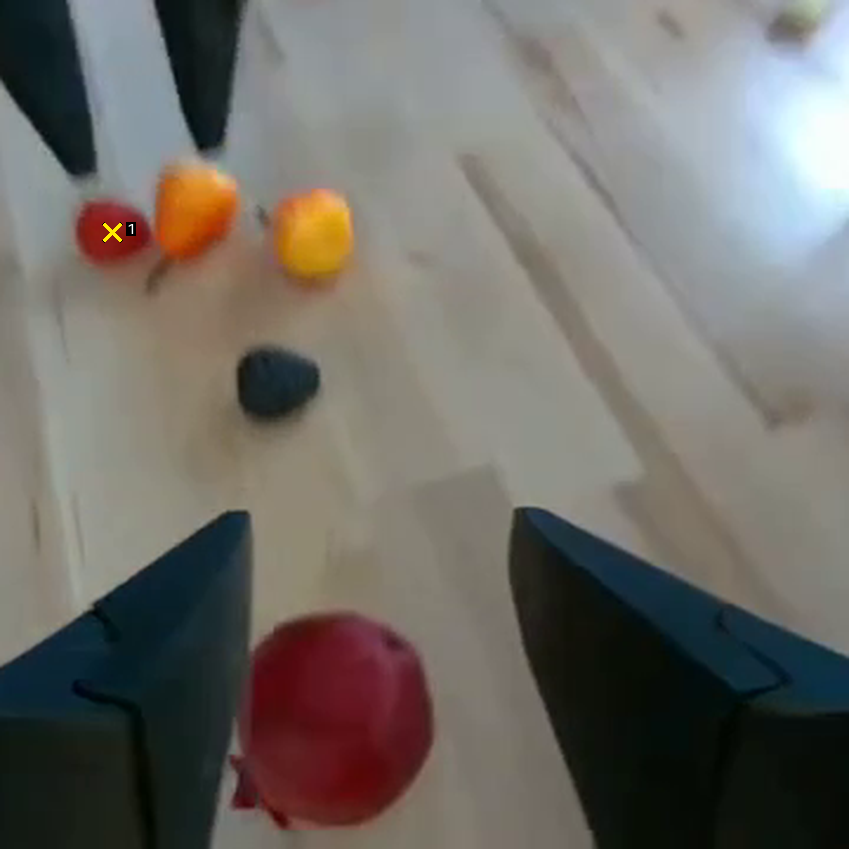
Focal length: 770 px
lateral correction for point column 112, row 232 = 8.9 centimetres left
